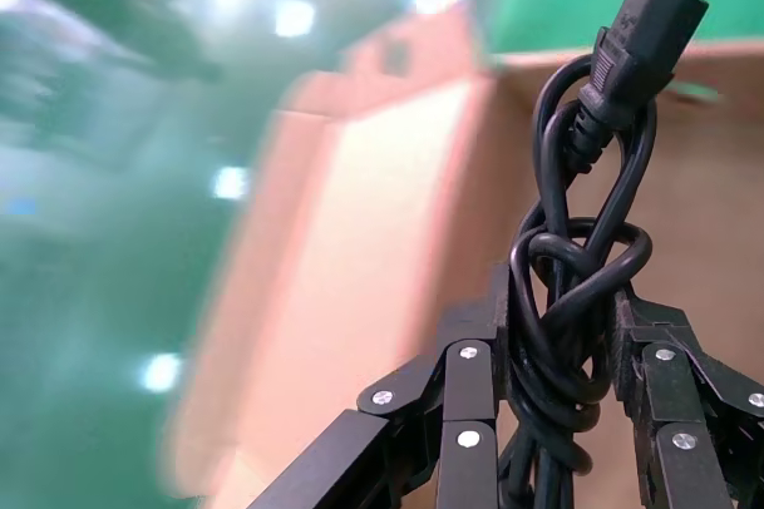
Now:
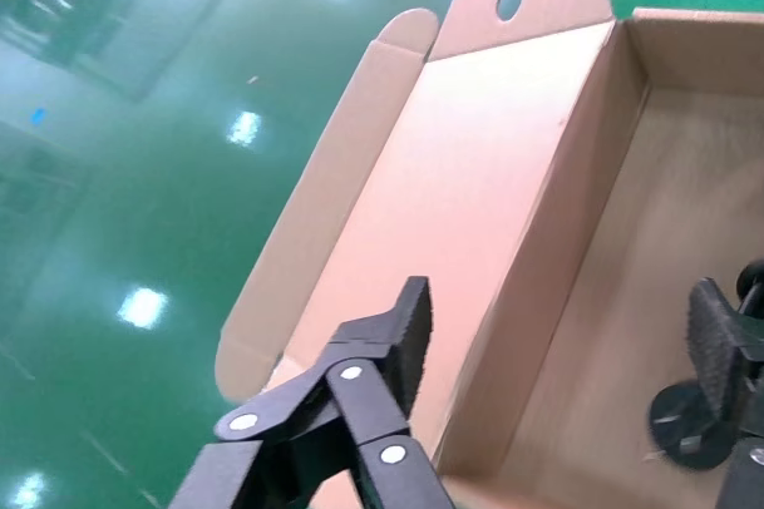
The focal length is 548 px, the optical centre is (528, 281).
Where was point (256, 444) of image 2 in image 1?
on the gripper
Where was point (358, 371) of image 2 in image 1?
on the gripper
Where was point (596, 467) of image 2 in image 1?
out of view
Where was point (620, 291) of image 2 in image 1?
hidden
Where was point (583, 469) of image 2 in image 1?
out of view
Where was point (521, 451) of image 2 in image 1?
out of view
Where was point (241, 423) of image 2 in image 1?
on the gripper
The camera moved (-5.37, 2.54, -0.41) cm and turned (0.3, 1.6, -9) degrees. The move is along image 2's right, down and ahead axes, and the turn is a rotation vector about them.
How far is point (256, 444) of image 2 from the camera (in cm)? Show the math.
In image 1: it moves with the camera, so can't triangulate
Depth ≈ 9.4 cm
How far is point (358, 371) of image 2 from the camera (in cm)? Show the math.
In image 1: it moves with the camera, so can't triangulate
Depth ≈ 11.3 cm
